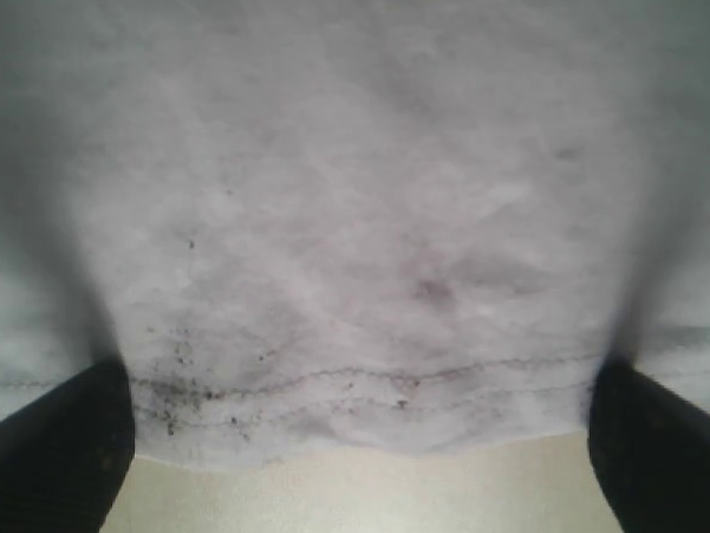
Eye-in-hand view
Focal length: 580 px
depth of the speckled hem at column 363, row 385 - 12.3 cm.
the spot at column 362, row 372 depth from viewpoint - 12.2 cm.
real distance the speckled hem at column 363, row 385 to the spot at column 468, row 149 - 5.4 cm.
the spot at column 290, row 145 camera distance - 10.2 cm.
camera depth of the spot at column 176, row 175 - 10.4 cm.
larger camera distance the spot at column 201, row 473 or the spot at column 408, row 110 - The spot at column 201, row 473.
